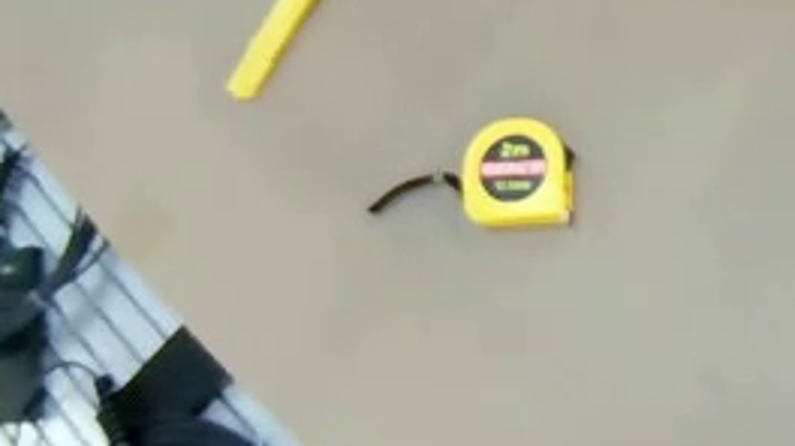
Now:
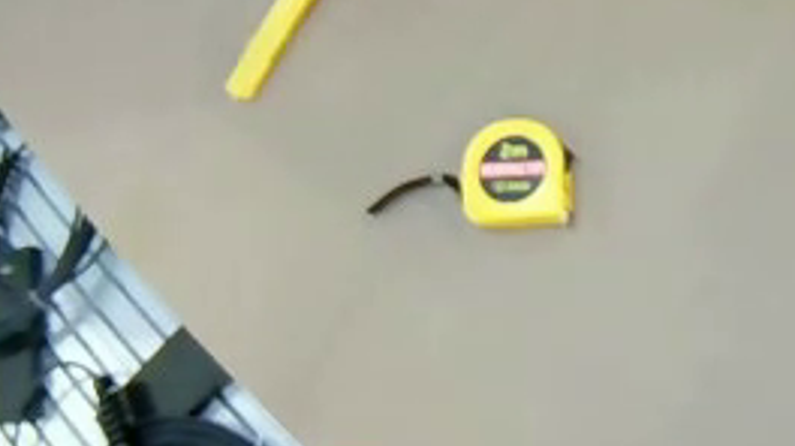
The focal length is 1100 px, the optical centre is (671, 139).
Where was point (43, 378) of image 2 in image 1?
[44, 378]
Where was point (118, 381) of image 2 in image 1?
[119, 380]
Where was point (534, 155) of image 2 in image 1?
[535, 154]
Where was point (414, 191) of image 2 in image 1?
[414, 190]
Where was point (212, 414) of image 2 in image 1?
[213, 414]
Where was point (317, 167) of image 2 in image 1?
[318, 166]
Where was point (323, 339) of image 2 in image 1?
[324, 338]
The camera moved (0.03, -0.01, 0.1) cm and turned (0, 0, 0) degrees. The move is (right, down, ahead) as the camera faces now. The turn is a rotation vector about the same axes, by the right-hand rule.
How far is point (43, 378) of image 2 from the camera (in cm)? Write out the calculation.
In image 1: (44, 378)
Lens distortion: too large to triangulate
Estimated depth ≈ 80.5 cm
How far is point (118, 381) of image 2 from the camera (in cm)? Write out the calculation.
In image 1: (119, 380)
Lens distortion: too large to triangulate
Estimated depth ≈ 78.7 cm
